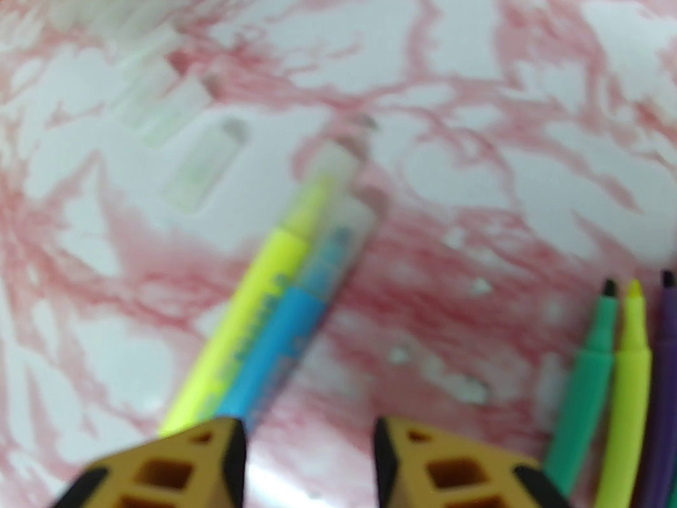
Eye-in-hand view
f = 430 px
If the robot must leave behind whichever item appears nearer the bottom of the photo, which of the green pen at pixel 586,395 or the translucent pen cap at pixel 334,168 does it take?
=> the translucent pen cap
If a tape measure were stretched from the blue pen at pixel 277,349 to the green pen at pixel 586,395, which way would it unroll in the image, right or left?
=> right
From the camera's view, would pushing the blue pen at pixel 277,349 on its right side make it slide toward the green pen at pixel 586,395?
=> no
